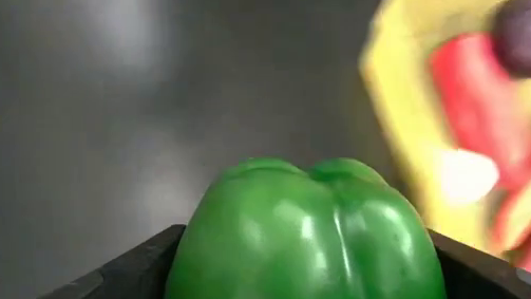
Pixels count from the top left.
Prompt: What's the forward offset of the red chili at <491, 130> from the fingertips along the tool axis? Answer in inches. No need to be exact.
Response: The red chili at <491, 130> is 6 inches ahead.

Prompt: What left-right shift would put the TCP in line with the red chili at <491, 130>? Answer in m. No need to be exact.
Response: My estimate is 0.15 metres to the right.

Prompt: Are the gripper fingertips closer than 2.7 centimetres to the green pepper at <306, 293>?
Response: No.

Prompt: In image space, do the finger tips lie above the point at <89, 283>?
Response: Yes.

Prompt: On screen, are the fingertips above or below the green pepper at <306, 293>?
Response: The fingertips appear above the green pepper at <306, 293> in the photo.

